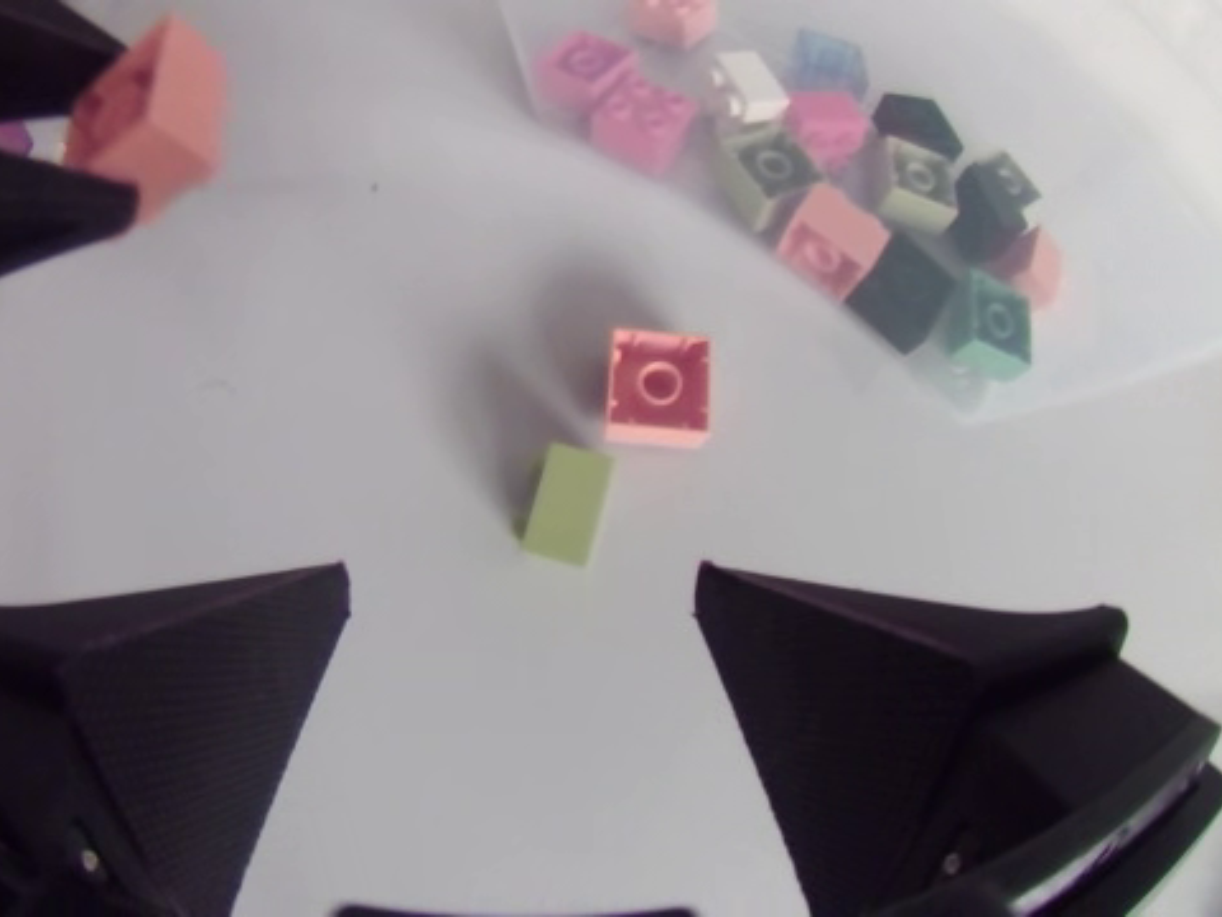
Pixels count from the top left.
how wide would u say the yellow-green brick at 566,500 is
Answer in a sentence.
The estimated width of the yellow-green brick at 566,500 is 1.8 centimetres.
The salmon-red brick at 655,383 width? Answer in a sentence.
A gripper closing on the salmon-red brick at 655,383 needs an opening of about 3.1 centimetres.
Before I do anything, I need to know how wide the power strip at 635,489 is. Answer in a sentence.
I don't see a power strip.
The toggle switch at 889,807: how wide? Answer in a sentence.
This image doesn't seem to have a toggle switch in it.
